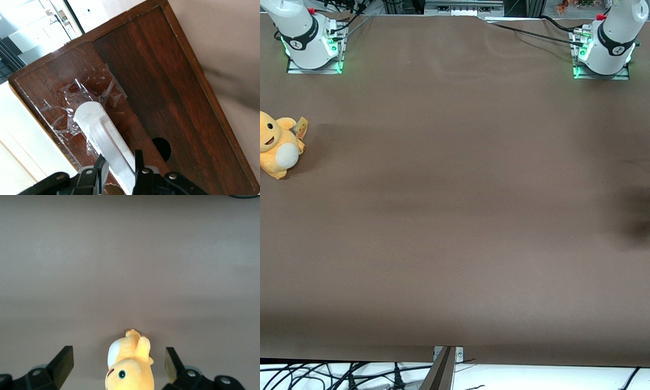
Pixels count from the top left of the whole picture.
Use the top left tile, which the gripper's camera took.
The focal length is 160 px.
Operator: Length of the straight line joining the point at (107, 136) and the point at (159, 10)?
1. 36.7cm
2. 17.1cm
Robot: 2
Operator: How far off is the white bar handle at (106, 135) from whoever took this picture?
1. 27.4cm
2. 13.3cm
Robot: 2
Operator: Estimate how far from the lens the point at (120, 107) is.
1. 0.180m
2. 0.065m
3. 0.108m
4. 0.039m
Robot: 1
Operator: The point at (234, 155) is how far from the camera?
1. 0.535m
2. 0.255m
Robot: 2
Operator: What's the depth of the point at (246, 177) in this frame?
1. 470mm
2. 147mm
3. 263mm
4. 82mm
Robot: 3
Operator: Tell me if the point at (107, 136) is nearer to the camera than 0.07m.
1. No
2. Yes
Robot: 1
